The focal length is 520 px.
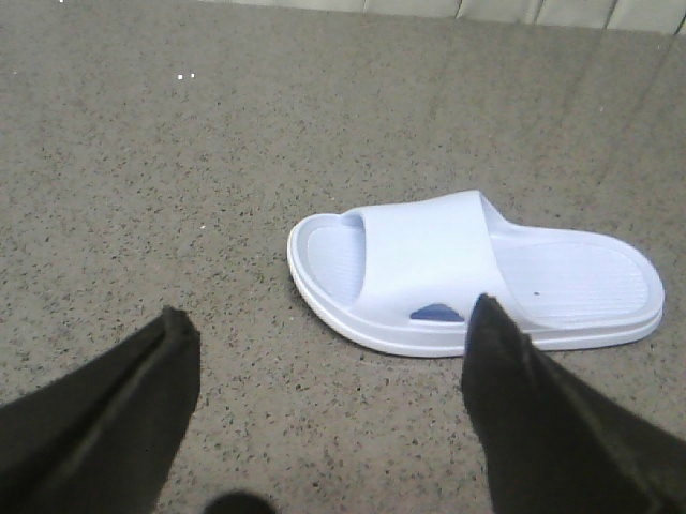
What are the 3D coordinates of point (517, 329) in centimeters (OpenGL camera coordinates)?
(3.4, -1.9, -10.2)

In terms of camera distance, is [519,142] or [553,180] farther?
[519,142]

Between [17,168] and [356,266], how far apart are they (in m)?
0.28

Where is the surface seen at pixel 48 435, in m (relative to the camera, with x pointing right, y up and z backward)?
(-0.037, -0.025, -0.066)

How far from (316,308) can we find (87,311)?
138 millimetres

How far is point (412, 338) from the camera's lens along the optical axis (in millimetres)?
301

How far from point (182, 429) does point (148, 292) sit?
24.5 centimetres

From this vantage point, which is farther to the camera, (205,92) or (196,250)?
(205,92)

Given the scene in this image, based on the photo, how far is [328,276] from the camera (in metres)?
0.32

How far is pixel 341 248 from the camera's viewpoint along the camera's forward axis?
13.43 inches

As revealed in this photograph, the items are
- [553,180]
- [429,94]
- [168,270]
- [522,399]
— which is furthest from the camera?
[429,94]

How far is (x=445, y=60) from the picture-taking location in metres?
0.58

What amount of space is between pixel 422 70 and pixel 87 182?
350 mm

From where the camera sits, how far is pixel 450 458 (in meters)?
0.27

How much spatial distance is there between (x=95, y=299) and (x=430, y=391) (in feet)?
0.68

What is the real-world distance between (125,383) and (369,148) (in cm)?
39.1

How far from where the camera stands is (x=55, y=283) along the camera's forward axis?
1.085 feet

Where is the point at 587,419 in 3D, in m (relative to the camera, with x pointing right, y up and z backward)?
(0.035, -0.027, -0.076)

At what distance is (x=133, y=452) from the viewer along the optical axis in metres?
0.08

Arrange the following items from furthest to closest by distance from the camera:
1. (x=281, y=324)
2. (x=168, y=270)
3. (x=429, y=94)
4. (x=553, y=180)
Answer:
(x=429, y=94) → (x=553, y=180) → (x=168, y=270) → (x=281, y=324)

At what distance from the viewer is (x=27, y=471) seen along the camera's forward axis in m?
0.06

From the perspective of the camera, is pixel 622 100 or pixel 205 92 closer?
pixel 205 92

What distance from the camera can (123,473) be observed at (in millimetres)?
80
